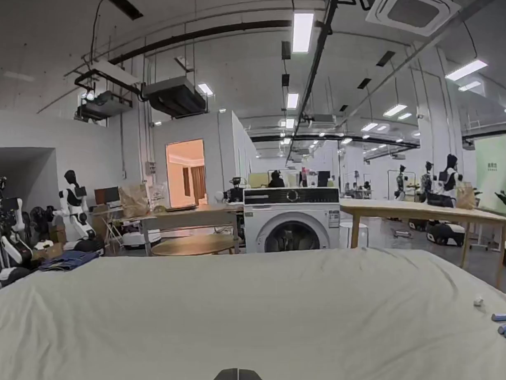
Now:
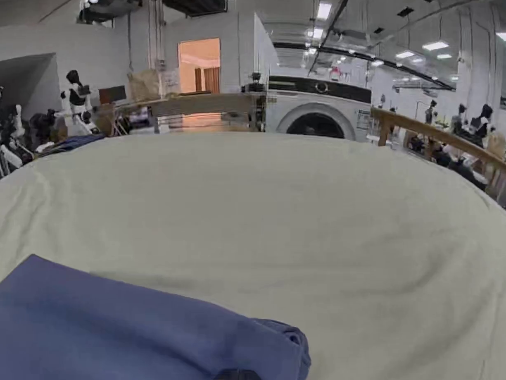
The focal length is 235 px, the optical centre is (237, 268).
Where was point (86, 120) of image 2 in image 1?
[83, 222]
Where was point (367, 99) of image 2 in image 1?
[335, 198]
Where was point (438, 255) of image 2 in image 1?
out of view
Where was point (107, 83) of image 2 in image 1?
[102, 184]
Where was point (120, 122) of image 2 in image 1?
[114, 224]
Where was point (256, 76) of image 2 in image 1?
[236, 180]
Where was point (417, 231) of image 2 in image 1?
[362, 371]
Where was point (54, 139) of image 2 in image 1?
[53, 237]
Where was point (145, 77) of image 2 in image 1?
[134, 193]
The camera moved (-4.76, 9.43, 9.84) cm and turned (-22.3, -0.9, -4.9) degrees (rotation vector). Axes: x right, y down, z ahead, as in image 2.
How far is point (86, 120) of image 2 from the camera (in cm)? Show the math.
Match in image 1: (83, 222)
Lens distortion: too large to triangulate
Depth by eye ~ 268.8 cm
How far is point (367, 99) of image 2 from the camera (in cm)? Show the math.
Match in image 1: (335, 198)
Lens distortion: too large to triangulate
Depth by eye ~ 92.6 cm
